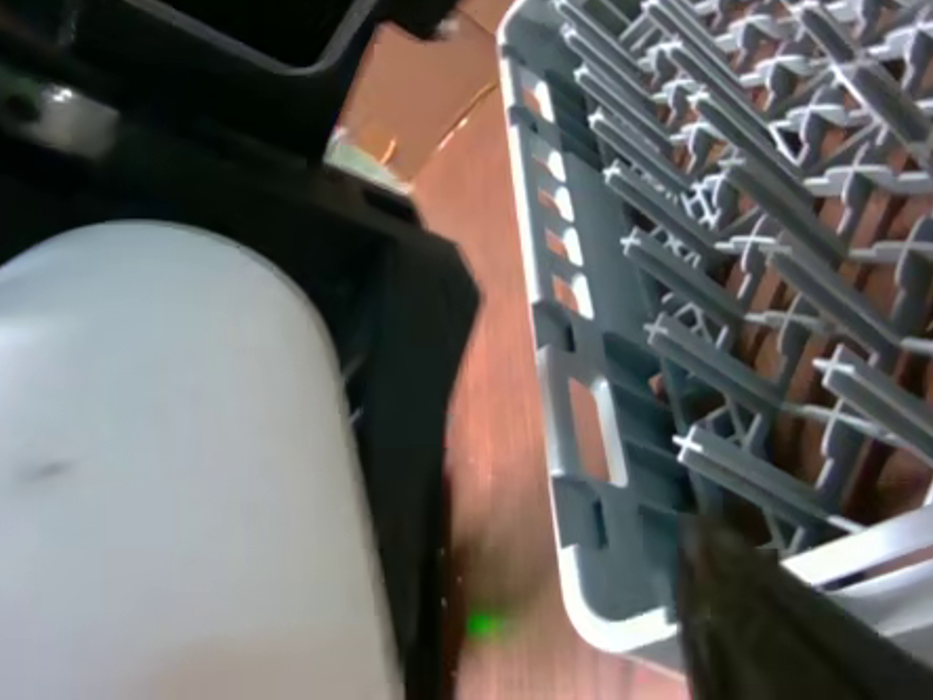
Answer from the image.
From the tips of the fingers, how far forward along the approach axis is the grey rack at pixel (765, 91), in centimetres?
34.1 centimetres.
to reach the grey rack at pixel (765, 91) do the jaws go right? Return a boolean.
True
